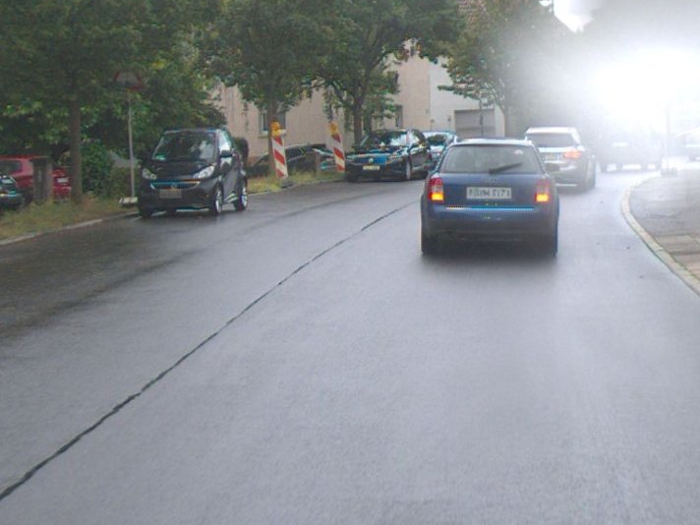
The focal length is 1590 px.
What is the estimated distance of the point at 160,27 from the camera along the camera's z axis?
3266cm

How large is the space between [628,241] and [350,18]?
24.2m

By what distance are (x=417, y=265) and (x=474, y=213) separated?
1267mm

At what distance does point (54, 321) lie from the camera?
13.8m

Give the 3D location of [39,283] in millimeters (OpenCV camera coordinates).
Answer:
(-3204, 193, 17081)

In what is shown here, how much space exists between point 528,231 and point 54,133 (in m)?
23.6

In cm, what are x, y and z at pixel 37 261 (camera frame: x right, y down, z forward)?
(-382, -4, 2025)

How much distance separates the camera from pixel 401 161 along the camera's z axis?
4583 centimetres

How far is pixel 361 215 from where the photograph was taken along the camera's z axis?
27.0 meters

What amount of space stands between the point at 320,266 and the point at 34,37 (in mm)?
12449

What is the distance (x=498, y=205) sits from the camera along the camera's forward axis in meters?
18.8

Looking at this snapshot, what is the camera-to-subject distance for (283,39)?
4406cm

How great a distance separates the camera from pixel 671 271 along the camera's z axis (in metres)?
17.2

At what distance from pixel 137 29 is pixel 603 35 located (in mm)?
51102

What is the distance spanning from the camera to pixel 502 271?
17.3 meters

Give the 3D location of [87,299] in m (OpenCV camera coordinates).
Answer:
(-2.45, 0.31, 15.42)

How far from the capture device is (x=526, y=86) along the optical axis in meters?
66.8
